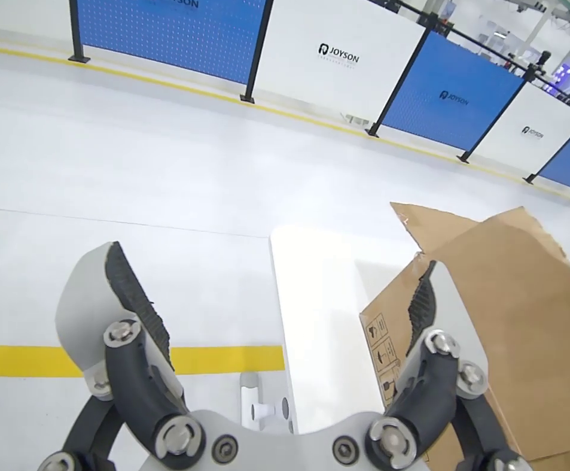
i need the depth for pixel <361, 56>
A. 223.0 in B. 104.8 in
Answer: B
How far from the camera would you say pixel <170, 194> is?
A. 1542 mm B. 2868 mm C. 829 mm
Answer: A
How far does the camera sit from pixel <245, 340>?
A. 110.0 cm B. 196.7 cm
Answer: A
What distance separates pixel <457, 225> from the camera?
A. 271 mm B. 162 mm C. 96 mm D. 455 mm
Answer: D
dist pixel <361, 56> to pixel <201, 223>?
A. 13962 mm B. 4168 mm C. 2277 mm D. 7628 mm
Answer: C
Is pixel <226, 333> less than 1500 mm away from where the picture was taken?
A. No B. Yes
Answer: B
